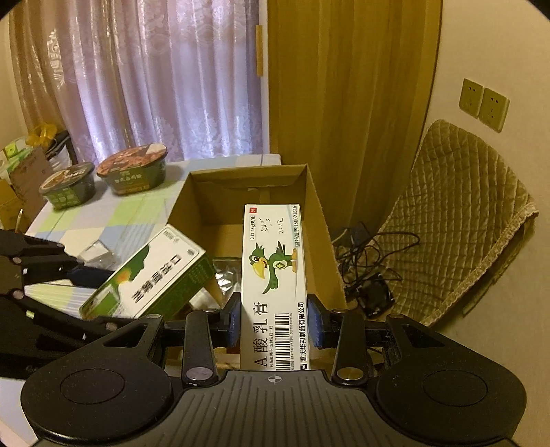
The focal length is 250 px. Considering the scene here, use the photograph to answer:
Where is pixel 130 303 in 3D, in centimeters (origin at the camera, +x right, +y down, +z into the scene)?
(-10.6, 4.7, 16.4)

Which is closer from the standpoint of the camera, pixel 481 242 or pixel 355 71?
pixel 481 242

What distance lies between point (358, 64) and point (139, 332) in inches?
29.26

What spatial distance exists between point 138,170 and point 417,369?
662 mm

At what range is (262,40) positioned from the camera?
2.459ft

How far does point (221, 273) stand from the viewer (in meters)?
0.38

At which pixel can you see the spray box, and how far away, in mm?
(151,275), 178 mm

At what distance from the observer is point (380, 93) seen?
611 mm

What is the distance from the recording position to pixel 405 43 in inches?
19.36

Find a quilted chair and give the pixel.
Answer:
(461,220)

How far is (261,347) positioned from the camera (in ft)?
0.40

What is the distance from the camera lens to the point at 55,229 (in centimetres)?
52.2

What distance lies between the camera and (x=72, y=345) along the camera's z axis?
88 mm

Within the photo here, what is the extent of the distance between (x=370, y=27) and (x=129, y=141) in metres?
1.50

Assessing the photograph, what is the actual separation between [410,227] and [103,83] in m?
1.73

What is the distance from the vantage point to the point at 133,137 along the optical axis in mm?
1382

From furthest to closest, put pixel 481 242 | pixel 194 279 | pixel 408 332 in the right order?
1. pixel 481 242
2. pixel 194 279
3. pixel 408 332

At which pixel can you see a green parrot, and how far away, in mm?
(273, 279), 139 mm

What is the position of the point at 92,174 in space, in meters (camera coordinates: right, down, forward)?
(-0.524, -0.183, 0.590)

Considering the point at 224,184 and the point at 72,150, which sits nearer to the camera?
the point at 224,184
